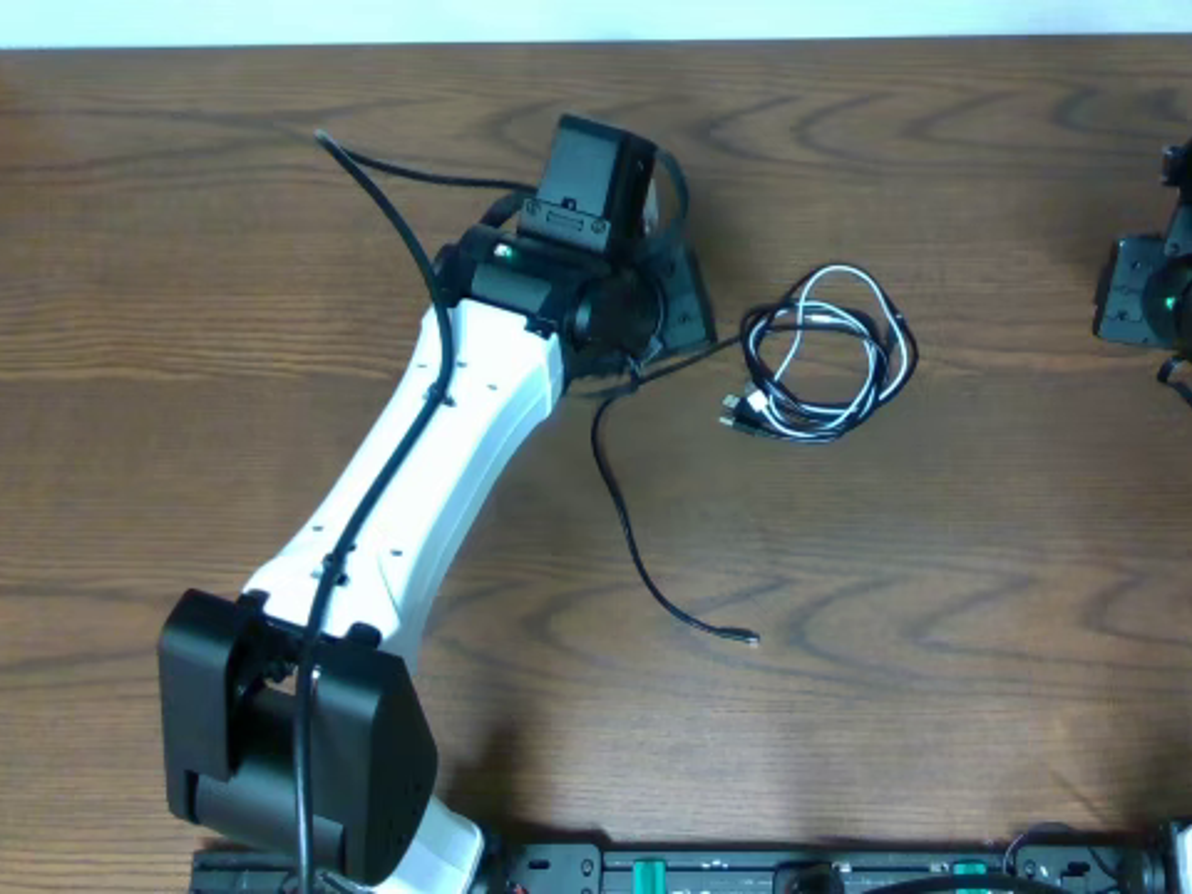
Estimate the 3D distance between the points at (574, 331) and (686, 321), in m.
0.16
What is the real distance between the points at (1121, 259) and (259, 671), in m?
0.54
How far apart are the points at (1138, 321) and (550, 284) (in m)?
0.38
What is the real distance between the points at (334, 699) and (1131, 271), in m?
0.53
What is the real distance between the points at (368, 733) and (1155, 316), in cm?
50.8
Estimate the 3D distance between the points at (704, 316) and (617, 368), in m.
0.07
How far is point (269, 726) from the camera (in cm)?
46.9
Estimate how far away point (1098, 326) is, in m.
0.71
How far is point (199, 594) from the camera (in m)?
0.44
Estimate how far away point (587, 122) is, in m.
0.60
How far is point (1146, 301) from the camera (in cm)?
69.5
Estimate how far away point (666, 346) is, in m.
0.72
